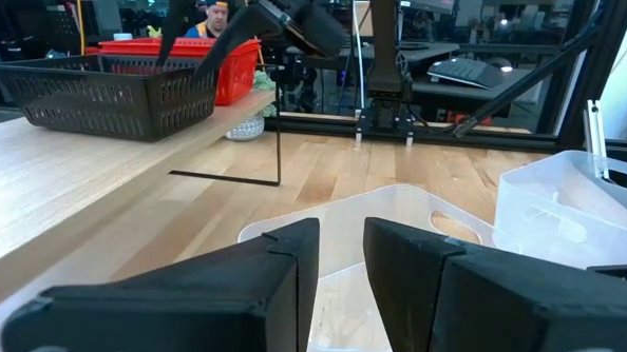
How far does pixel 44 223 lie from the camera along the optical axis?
0.509ft

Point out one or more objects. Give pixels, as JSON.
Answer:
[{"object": "person", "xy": [215, 10]}]

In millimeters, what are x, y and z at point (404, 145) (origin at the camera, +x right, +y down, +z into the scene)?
(203, -67, 761)

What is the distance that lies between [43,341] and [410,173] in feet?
2.03

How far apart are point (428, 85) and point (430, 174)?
22.26 inches

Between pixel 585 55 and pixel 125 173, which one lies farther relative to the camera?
pixel 585 55

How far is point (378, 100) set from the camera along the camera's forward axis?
28.72 inches

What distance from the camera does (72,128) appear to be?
275 mm

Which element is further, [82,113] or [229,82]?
[229,82]

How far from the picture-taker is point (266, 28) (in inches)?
9.87

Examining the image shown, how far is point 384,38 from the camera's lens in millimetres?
591

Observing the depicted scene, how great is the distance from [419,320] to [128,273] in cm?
35.3

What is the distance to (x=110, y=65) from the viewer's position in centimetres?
36.5

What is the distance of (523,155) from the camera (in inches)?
29.12

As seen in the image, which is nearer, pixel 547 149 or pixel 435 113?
pixel 547 149

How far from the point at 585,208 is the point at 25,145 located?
0.68m

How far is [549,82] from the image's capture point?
0.78 metres

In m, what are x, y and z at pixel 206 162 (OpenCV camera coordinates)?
(-0.197, -0.024, 0.628)
